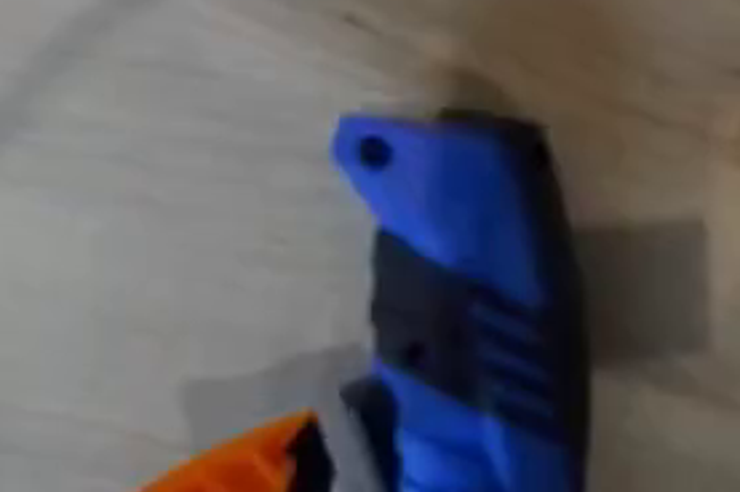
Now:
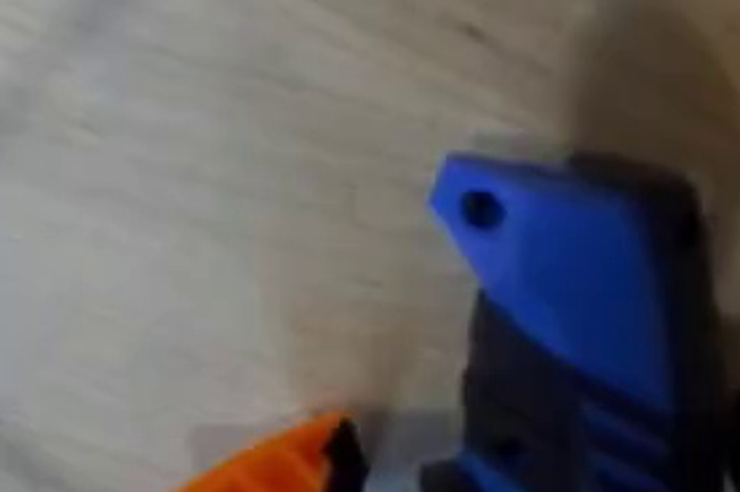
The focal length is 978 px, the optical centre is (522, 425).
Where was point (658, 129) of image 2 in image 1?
[512, 90]
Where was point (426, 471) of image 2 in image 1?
[347, 389]
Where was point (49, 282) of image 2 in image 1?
[0, 264]
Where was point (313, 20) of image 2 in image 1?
[218, 18]
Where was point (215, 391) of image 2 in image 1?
[158, 349]
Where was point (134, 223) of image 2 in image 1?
[75, 204]
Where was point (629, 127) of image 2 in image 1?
[488, 90]
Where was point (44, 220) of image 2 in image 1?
out of view
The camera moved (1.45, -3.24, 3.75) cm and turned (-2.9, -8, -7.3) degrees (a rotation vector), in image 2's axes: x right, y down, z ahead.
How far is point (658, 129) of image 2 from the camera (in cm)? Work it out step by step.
In image 1: (512, 90)
Lens distortion: small
Corrected for the turn = (512, 90) rotated by (2.9, 8, 7.3) degrees = (697, 40)
Disparity in y = 40 - 129 = -89 px
Pixels from centre = 40 - 425 = -385 px
Depth = (focal length × move down - pixels from centre × move ahead) / disparity = (978 × (-3.24) - (-385) × 3.75) / (-89) = (-3168.72 - (-1443.75)) / (-89) = -1724.97 / (-89) = 19.4 cm
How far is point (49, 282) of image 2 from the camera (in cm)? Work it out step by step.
In image 1: (0, 264)
Lens distortion: small
Corrected for the turn = (0, 264) rotated by (2.9, 8, 7.3) degrees = (185, 170)
Disparity in x = 185 - 49 = 136 px
Pixels from centre = 185 - 522 = -337 px
Depth = (focal length × move right - pixels from centre × move ahead) / disparity = (978 × 1.45 - (-337) × 3.75) / 136 = (1418.1 - (-1263.75)) / 136 = 2681.85 / 136 = 19.7 cm
